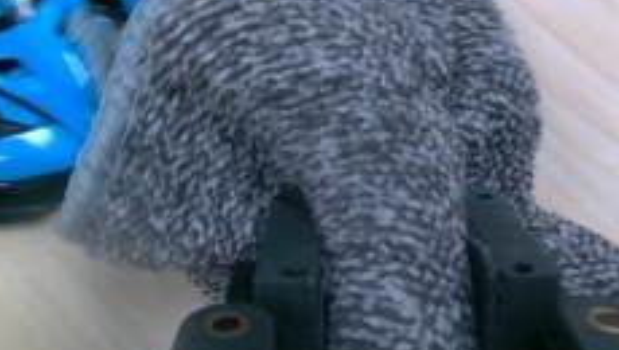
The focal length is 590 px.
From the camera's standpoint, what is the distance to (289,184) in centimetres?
9.0

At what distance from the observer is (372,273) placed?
77 mm

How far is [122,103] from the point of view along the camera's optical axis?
0.290 ft

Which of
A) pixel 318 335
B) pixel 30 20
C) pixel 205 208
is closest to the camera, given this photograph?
pixel 318 335

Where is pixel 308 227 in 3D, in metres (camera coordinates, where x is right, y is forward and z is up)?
(0.000, 0.084, -0.008)

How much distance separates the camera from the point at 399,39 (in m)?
0.091

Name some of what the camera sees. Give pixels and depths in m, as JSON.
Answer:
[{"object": "bunched grey cloth", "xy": [340, 76], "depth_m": 0.085}]

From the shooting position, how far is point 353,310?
0.076 m

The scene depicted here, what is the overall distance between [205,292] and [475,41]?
6.3 cm

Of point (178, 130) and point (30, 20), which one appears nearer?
point (178, 130)

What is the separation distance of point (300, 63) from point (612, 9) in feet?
0.387

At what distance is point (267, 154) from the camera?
3.50 inches

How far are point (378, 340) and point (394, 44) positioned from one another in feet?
0.145

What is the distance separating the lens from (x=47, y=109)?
4.45 inches

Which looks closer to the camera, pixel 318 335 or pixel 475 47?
pixel 318 335

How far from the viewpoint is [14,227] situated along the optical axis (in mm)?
125

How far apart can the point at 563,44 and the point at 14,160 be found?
0.135 metres

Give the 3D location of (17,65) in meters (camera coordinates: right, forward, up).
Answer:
(-0.056, 0.115, 0.021)
